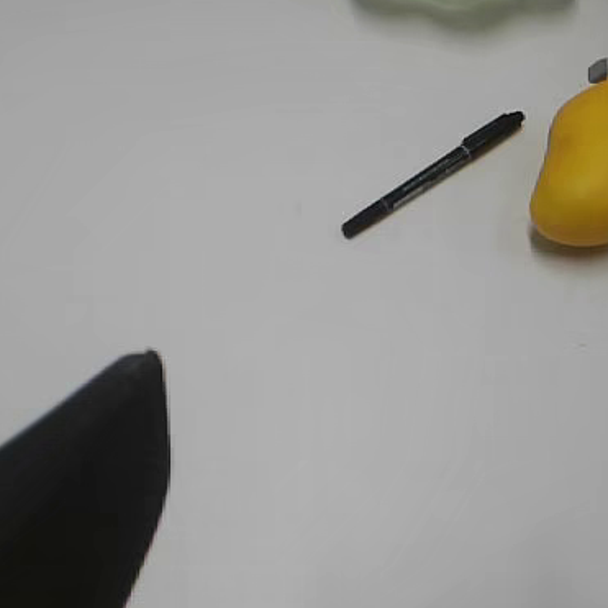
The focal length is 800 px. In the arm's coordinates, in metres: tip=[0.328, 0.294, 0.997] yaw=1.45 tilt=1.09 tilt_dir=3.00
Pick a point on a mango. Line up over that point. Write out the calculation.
Mango: at (603, 161)
Spot straight below the gripper: below the image
Offset right in the image ≈ 0.116 m
Offset up in the image ≈ 0.234 m
Image right, in the arm's axes = (cos(yaw), sin(yaw)) = (cos(1.45), sin(1.45)) = (0.121, 0.993)
Image up, in the arm's axes = (-sin(yaw), cos(yaw)) = (-0.993, 0.121)
Move = offset right × image right + offset up × image up = 0.116 × (0.121, 0.993) + 0.234 × (-0.993, 0.121) = (-0.218, 0.144) m
New position = tip + move = (0.328, 0.294) + (-0.218, 0.144) = (0.110, 0.438) m
Distance to move = √((-0.218)² + 0.144²) = 0.261 m
Lined up already (within 0.02 m)? 0.261 ≥ 0.02, so no
